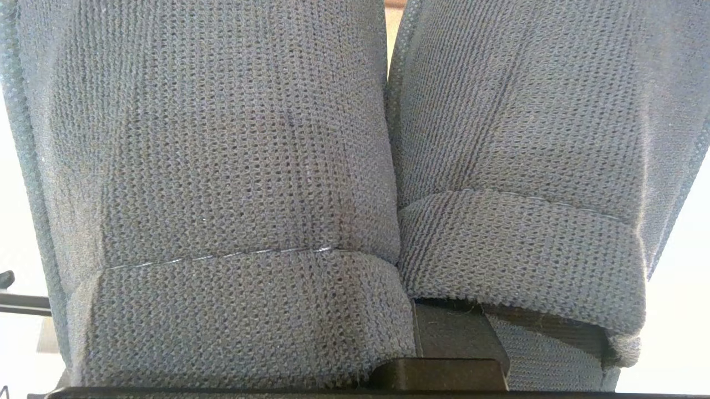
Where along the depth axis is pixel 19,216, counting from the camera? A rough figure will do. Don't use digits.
five hundred sixty millimetres

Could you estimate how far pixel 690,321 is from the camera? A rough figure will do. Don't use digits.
five hundred ninety-two millimetres

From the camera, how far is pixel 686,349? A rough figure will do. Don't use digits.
five hundred ninety-one millimetres

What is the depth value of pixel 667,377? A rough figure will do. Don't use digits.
five hundred eighty-three millimetres

